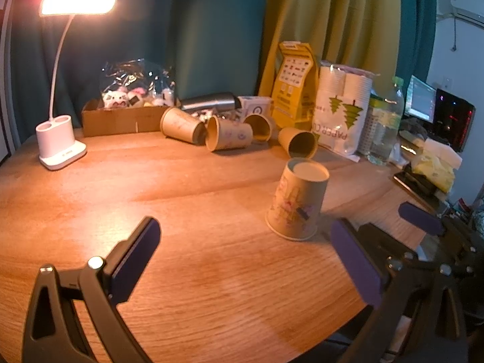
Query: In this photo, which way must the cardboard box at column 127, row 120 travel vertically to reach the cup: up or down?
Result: down
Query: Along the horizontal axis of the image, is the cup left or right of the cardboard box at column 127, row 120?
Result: right
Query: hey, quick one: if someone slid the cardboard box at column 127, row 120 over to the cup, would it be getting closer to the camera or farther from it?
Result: closer
